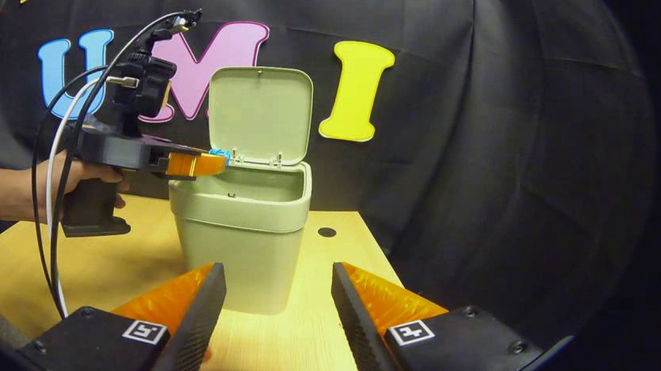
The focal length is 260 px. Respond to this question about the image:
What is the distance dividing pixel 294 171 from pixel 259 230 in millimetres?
194

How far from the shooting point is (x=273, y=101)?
16.05 inches

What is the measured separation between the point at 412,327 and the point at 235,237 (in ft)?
0.860

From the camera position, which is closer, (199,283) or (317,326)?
(199,283)

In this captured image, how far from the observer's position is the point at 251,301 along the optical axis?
353 mm

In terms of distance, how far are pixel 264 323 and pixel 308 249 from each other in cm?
26.1

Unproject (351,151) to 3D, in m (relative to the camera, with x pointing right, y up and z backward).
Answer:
(0.058, 0.104, -0.684)

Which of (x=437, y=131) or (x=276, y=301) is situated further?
(x=437, y=131)

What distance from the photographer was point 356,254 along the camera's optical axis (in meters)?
0.616

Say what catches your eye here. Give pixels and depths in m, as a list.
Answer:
- open garbage bin (247, 215): 0.278 m
- desk (121, 267): 0.389 m

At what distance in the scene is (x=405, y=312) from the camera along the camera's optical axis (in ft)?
0.314

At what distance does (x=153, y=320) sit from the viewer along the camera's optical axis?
7.1 cm

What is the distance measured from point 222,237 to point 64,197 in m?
0.199

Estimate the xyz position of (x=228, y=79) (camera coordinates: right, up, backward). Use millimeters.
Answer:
(-173, 210, -379)

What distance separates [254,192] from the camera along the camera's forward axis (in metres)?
0.499

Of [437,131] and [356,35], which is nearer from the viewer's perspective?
[356,35]

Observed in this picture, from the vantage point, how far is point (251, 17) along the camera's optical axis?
1.446 ft

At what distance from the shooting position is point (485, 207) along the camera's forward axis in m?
0.637
